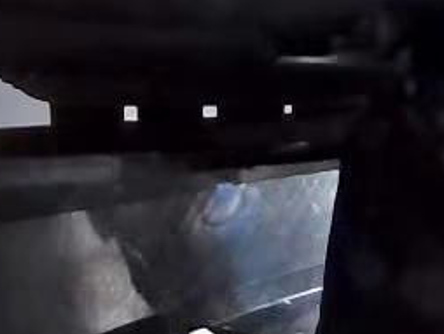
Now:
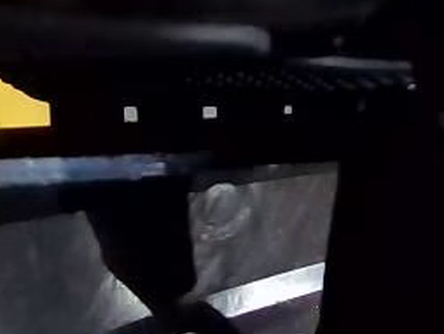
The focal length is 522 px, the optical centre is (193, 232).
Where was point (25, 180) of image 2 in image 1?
on the gripper
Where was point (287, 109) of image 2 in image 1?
on the gripper
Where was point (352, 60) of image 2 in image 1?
on the gripper
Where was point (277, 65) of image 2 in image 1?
on the gripper
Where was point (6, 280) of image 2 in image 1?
on the gripper
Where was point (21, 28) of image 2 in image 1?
on the gripper
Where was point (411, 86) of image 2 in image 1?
on the gripper
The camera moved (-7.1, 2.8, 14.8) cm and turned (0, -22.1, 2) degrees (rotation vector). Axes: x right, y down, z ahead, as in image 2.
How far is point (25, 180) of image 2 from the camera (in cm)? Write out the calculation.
In image 1: it moves with the camera, so can't triangulate
Depth by eye ~ 7.5 cm
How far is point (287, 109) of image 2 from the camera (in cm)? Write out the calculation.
In image 1: it moves with the camera, so can't triangulate
Depth by eye ~ 8.7 cm
